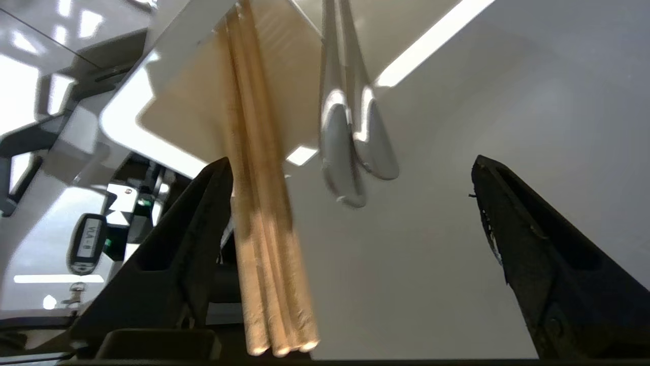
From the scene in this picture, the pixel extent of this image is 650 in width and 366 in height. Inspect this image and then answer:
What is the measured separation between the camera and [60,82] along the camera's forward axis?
1.814ft
